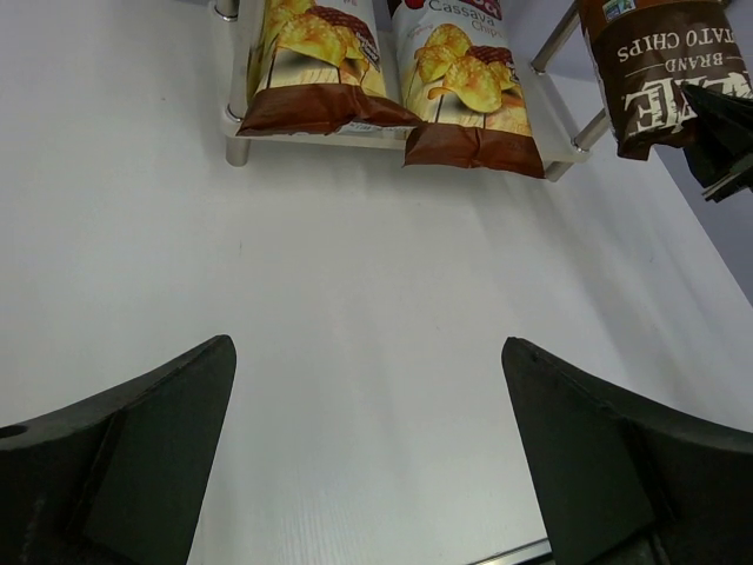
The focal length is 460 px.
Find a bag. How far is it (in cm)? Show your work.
Pixel: (459, 81)
Opposite edges: (403, 95), (519, 83)
Span in pixels = √((519 − 403)² + (95 − 83)²) = 117 px
Actual span ≈ 13.4 cm
Distance = focal length × actual span ÷ span in pixels = 460 × 13.4 ÷ 117 = 52.7 cm
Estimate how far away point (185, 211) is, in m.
0.454
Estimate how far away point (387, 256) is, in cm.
51.3
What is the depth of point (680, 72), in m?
0.408
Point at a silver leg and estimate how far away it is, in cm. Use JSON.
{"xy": [568, 22], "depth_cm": 64.1}
